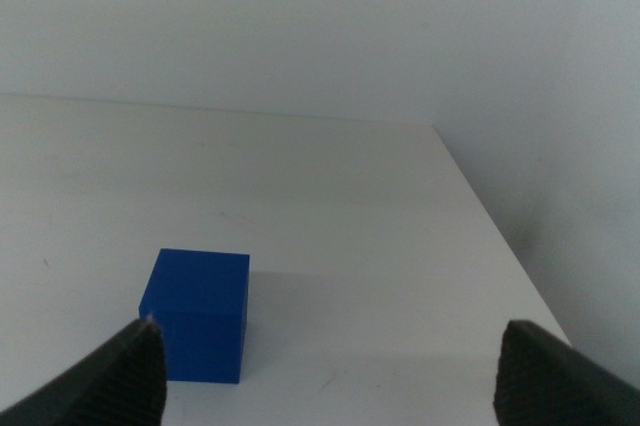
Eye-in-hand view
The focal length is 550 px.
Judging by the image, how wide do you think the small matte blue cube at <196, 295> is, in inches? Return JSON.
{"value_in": 2.0}

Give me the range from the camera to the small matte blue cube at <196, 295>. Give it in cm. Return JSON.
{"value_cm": 27.8}

